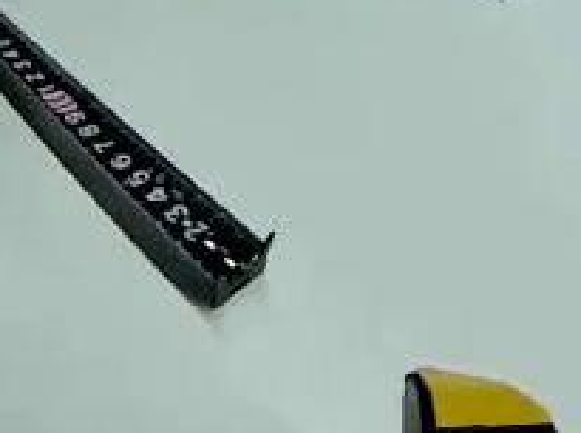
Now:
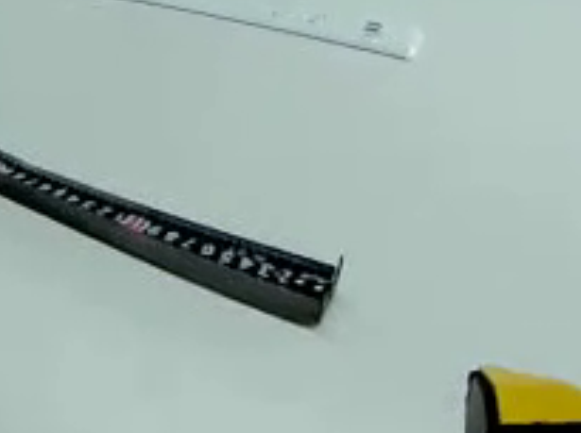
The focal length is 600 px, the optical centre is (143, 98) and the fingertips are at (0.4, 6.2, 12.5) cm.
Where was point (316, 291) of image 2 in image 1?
[225, 266]
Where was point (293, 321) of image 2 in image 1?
[187, 296]
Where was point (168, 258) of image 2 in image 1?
[75, 161]
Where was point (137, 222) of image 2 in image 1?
[63, 100]
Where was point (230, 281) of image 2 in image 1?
[131, 217]
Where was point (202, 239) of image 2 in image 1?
[122, 145]
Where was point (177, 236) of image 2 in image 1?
[95, 132]
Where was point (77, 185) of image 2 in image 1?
[24, 38]
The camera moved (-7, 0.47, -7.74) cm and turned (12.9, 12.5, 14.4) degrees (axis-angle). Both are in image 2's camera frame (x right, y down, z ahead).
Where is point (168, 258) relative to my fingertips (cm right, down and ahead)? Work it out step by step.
Same point in image 1: (75, 161)
Lens distortion: small
Corrected for the turn = (75, 161) rotated by (-12.9, -12.5, -14.4) degrees = (-32, 344)
Shift in x = -32 - 168 = -200 px
Pixels from centre = -32 - 143 = -175 px
Depth = (focal length * move right - pixels from centre * move ahead) / shift = (600 * (-7) - (-175) * (-7.74)) / (-200) = (-4200 - 1354.5) / (-200) = -5554.5 / (-200) = 27.8 cm
Right of the camera: about 1.2 cm
Down from the camera: about 7.6 cm
From the fingertips = (right, down, depth) - fingertips = (1.2, 7.6, 27.8) - (0.4, 6.2, 12.5) = (0.8, 1.4, 15.3) cm
Between the fingers? no
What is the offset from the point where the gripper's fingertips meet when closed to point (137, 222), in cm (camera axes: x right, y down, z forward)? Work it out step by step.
Same point in image 1: (63, 100)
Lens distortion: small
Corrected for the turn = (63, 100) rotated by (-12.9, -12.5, -14.4) degrees = (-59, 280)
Shift in x = -59 - 137 = -196 px
Pixels from centre = -59 - 143 = -202 px
Depth = (focal length * move right - pixels from centre * move ahead) / shift = (600 * (-7) - (-202) * (-7.74)) / (-196) = (-4200 - 1563.48) / (-196) = -5763.48 / (-196) = 29.4 cm
Right of the camera = (x - centre x) * depth / focal length = (137 - 143) * 29.4 / 600 = -0.3 cm
Down from the camera = (y - centre y) * depth / focal length = (222 - 98) * 29.4 / 600 = 6.1 cm
From the fingertips = (right, down, depth) - fingertips = (-0.3, 6.1, 29.4) - (0.4, 6.2, 12.5) = (-0.7, -0.1, 16.9) cm
Between the fingers? no
